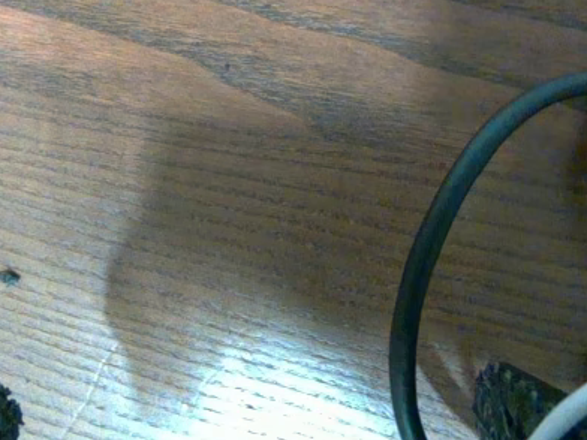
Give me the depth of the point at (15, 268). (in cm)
12.2 cm
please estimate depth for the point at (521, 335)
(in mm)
112 mm
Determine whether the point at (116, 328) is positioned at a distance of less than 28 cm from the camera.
Yes
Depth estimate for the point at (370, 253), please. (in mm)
114 mm
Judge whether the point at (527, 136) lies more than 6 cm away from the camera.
Yes
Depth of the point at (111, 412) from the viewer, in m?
0.122 m
